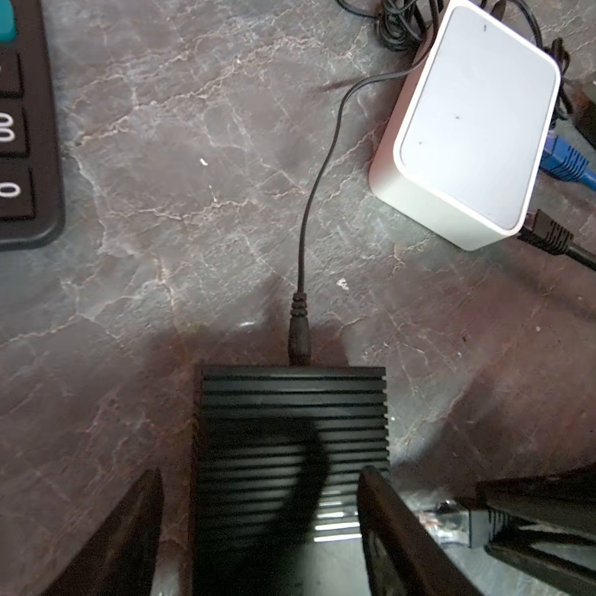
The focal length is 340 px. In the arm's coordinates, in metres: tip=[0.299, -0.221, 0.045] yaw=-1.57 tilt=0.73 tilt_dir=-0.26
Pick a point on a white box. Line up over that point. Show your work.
White box: at (453, 168)
Spot straight below the gripper: (249, 480)
Offset right in the picture ≈ 0.093 m
Offset up in the picture ≈ 0.115 m
Picture right, in the arm's axes = (cos(yaw), sin(yaw)) = (cos(-1.57), sin(-1.57)) = (0.001, -1.000)
Picture up, in the arm's axes = (-sin(yaw), cos(yaw)) = (1.000, 0.001)
Move = offset right × picture right + offset up × picture up = 0.093 × (0.001, -1.000) + 0.115 × (1.000, 0.001) = (0.115, -0.093) m
Goal = tip + move = (0.299, -0.221) + (0.115, -0.093) = (0.414, -0.314) m
Distance to move = √(0.115² + (-0.093)²) = 0.148 m
Lined up already (within 0.02 m)? 0.148 ≥ 0.02, so no
